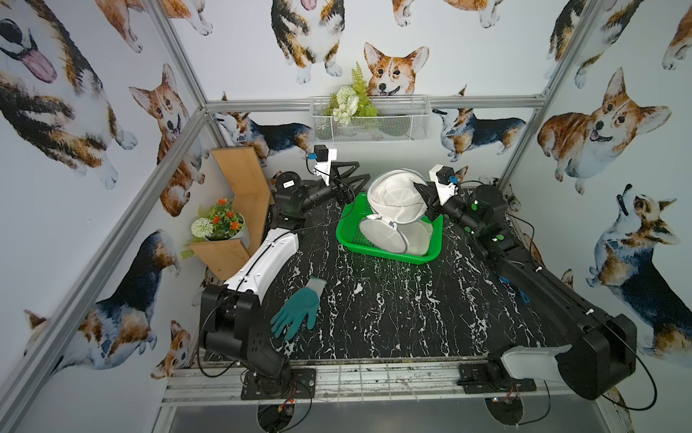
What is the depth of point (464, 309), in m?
0.891
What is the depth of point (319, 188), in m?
0.652
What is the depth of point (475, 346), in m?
0.816
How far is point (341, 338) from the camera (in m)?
0.836
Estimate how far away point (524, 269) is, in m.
0.513
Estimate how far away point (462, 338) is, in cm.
83.6
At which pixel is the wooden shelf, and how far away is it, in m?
(244, 173), 1.050 m
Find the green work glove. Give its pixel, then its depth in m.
(301, 302), 0.911 m
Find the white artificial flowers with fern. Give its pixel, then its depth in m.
(348, 102), 0.806 m
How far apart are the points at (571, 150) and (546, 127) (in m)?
0.154
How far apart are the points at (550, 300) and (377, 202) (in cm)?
40.3
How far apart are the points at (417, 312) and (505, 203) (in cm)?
49.8
